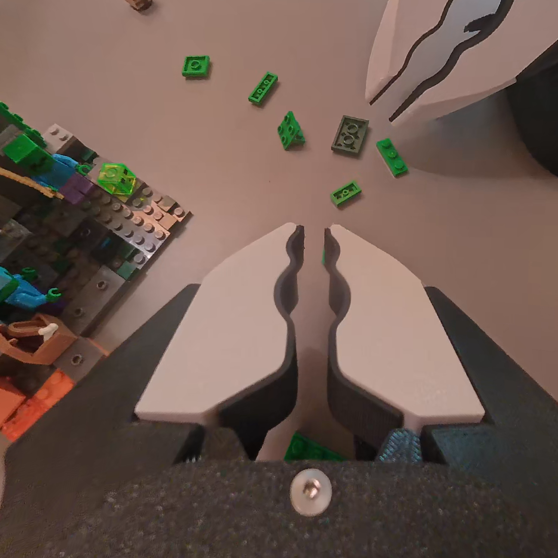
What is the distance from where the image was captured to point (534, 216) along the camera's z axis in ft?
0.54

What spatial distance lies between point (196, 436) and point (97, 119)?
23.4 centimetres

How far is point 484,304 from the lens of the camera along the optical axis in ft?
0.52

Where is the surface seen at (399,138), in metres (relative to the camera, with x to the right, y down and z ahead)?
(0.072, -0.084, 0.192)

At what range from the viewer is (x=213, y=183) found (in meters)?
0.20

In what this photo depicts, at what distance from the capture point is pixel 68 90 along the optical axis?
0.24 metres

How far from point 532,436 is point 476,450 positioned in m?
0.01

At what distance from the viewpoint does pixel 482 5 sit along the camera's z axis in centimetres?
21.1

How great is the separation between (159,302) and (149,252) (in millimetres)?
27

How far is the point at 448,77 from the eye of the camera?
0.451 ft

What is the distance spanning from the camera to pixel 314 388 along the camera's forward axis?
16.1cm

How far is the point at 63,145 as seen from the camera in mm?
206

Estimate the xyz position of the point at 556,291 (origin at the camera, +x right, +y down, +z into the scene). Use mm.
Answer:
(135, 6, 154)

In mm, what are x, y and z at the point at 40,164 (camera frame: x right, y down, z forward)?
(-111, -55, 175)

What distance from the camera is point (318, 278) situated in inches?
6.93
